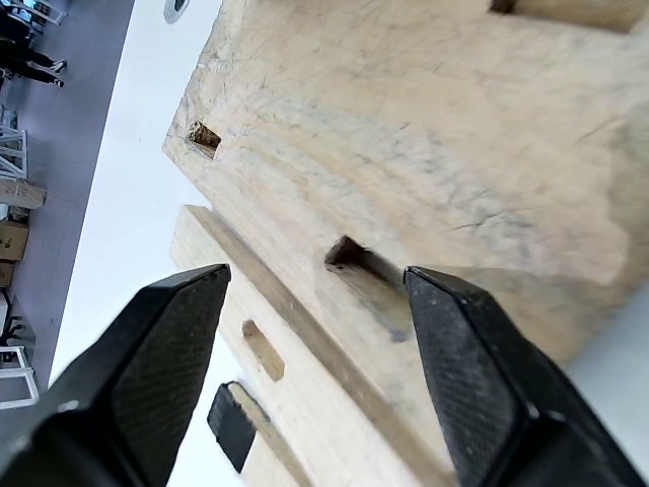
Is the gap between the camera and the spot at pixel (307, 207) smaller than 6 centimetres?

no

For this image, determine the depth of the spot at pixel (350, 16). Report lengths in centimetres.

12.4 centimetres

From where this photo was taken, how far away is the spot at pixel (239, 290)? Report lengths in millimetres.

146 millimetres

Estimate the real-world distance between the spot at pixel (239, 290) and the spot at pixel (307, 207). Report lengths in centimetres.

5.5 centimetres

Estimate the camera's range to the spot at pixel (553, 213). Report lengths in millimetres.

81 millimetres

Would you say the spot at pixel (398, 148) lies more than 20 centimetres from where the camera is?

no

